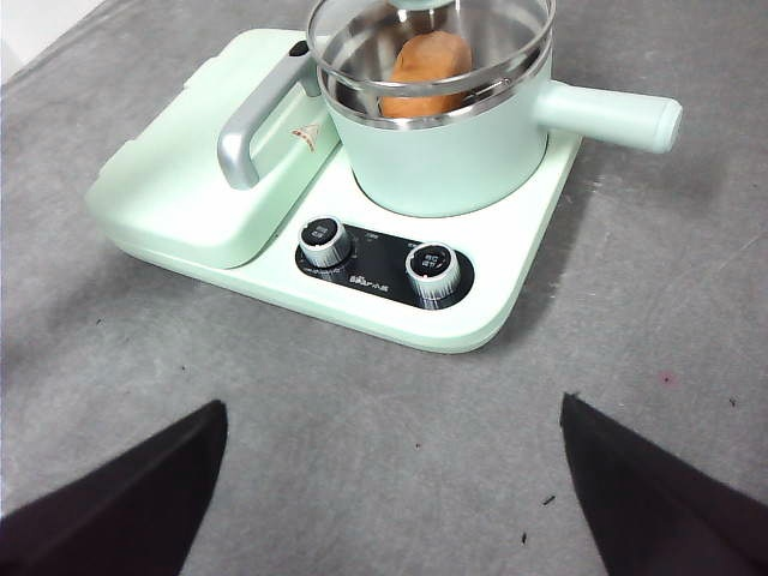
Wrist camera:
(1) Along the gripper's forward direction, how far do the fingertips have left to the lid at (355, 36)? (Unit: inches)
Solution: 12.4 inches
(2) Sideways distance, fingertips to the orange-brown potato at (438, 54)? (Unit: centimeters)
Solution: right by 3.0 centimeters
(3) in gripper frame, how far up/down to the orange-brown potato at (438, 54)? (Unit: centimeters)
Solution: up by 8.5 centimeters
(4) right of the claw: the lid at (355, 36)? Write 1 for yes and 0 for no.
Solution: 0
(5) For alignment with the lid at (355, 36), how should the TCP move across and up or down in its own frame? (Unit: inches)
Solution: left by 1.1 inches, then up by 3.8 inches
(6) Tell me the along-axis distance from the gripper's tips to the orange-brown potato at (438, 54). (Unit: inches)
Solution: 11.4 inches
